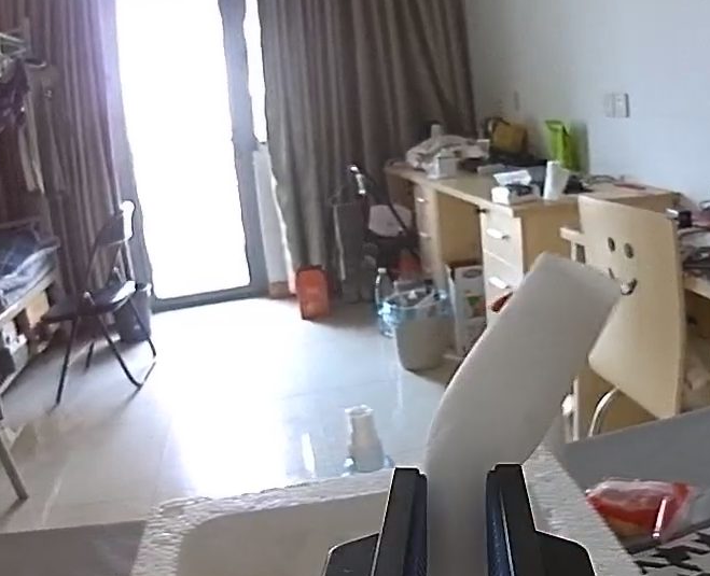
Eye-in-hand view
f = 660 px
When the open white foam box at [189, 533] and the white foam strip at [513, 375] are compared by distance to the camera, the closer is the white foam strip.
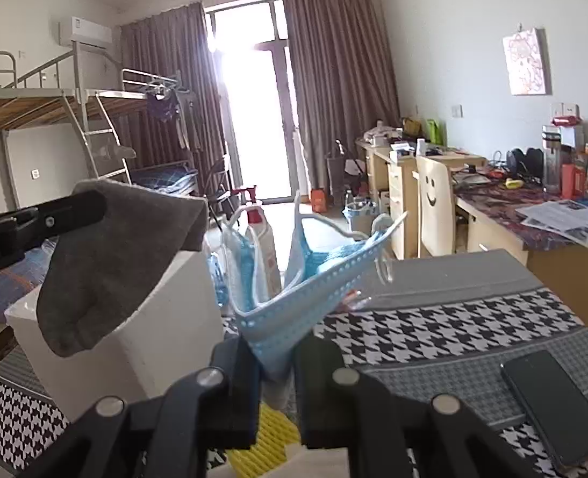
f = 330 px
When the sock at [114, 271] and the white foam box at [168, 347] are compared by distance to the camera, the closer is the sock.
